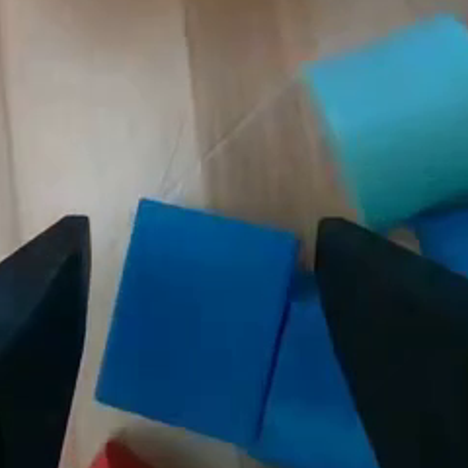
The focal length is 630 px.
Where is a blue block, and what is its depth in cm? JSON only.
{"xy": [197, 314], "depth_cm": 11.2}
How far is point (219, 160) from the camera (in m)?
0.137
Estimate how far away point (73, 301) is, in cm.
9.2
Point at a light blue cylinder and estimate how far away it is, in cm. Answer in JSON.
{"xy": [412, 123], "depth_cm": 11.3}
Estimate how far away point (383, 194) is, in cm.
11.6
